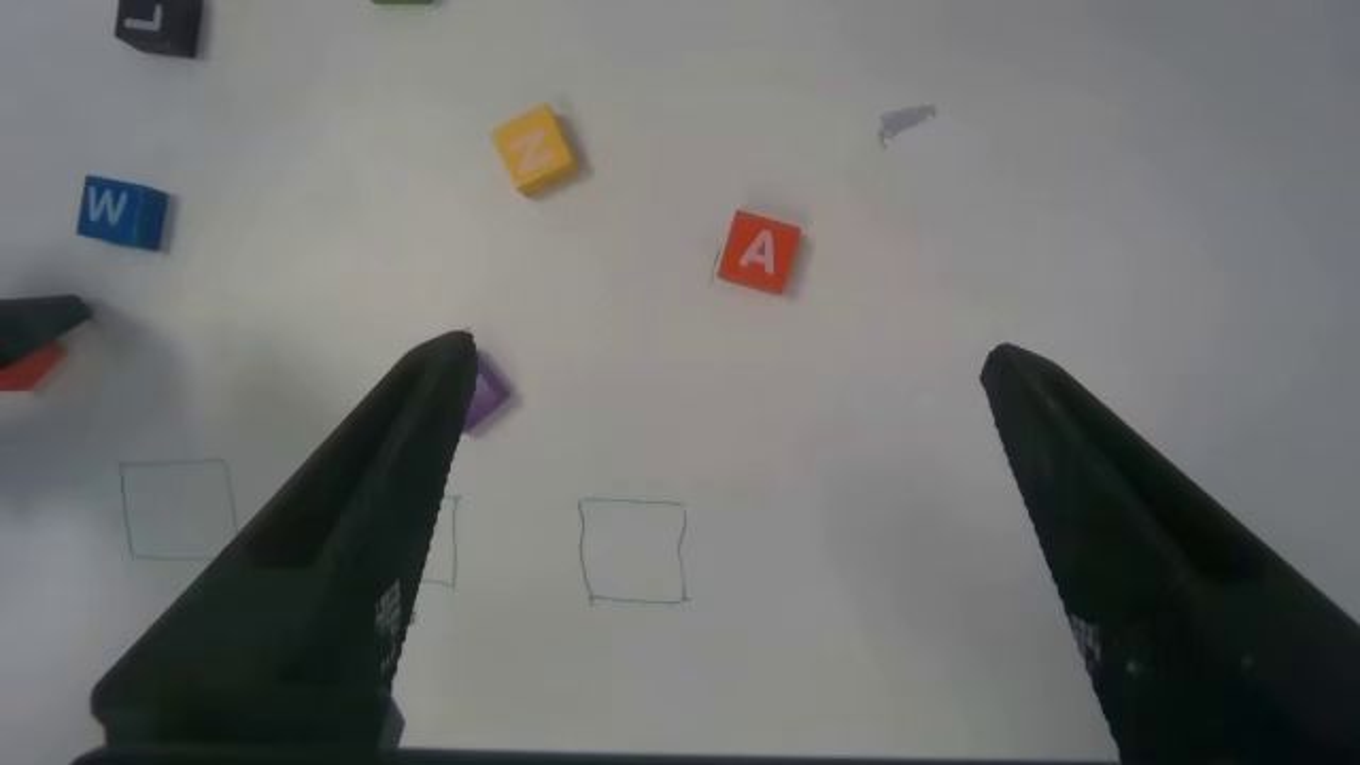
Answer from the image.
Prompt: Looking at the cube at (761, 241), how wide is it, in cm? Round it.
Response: 3 centimetres.

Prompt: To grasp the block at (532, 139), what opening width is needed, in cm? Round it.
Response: 3 centimetres.

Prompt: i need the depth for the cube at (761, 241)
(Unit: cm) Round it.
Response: 30 centimetres.

